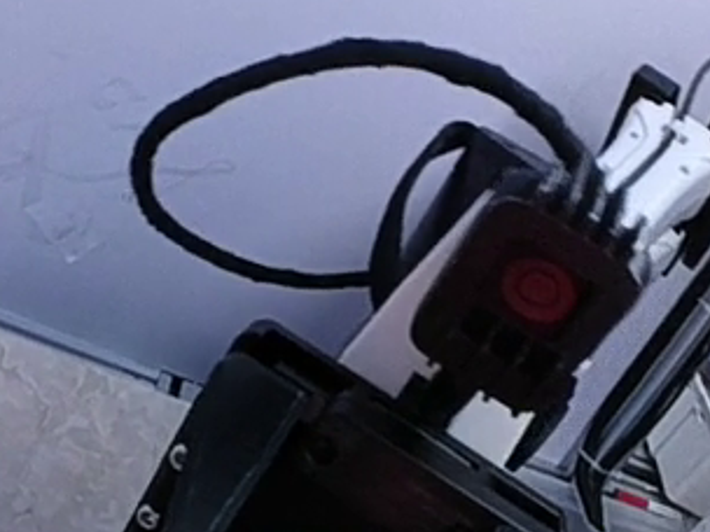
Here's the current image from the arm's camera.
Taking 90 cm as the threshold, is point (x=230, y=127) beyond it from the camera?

nope

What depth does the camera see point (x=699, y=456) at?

75.2 cm

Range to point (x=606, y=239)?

15.1 cm

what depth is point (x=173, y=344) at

66.2 cm

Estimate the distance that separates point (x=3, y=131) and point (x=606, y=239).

53.0 cm

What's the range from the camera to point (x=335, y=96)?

57.5 cm

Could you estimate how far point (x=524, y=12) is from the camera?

55.2 cm

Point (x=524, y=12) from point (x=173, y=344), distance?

37.5 cm

